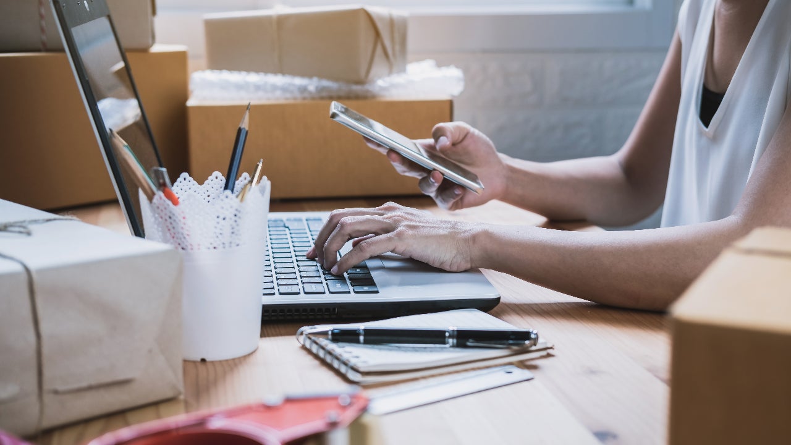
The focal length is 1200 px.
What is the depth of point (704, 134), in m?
1.147
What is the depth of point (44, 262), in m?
0.702
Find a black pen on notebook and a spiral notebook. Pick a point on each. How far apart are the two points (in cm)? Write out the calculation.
Black pen on notebook: pixel (432, 335), depth ≈ 81.1 cm
Spiral notebook: pixel (415, 356), depth ≈ 79.4 cm
Difference across the image ≈ 1.7 cm
Depth difference = 81.1 - 79.4 = 1.7 cm
Straight-line distance = √(difference across the image² + depth difference²) = √(1.7² + 1.7²) = 2.4 cm
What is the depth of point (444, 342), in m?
0.810
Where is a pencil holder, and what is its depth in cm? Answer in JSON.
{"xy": [216, 261], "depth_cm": 78.0}
